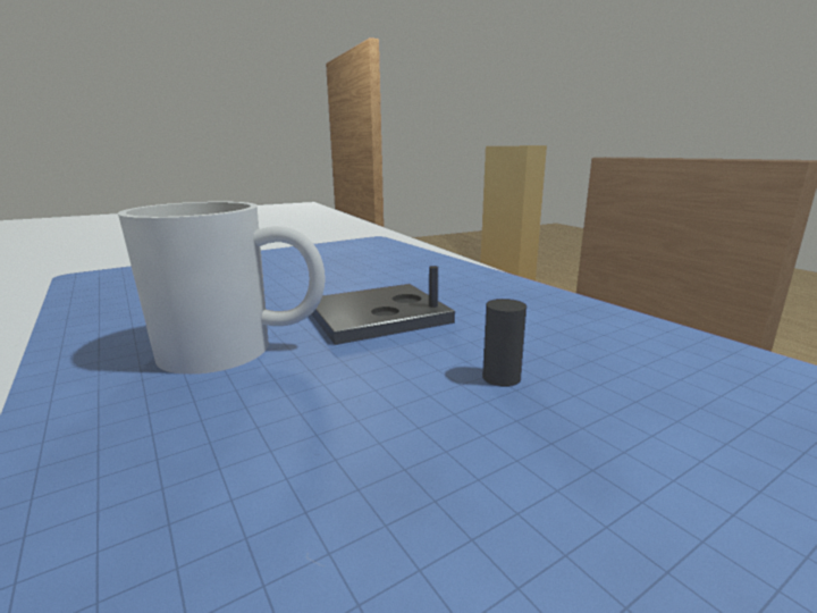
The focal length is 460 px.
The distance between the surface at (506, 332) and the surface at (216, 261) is 166 mm.
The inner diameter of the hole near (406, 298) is 24 mm.
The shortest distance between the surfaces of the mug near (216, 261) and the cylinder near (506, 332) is 103 mm.
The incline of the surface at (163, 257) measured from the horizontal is 88°.
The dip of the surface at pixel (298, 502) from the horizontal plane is 0°.
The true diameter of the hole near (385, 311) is 22 mm.
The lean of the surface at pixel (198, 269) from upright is 2°.
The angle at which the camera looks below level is 19°.
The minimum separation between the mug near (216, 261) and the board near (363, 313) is 20 mm.
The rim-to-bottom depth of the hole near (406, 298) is 4 mm.
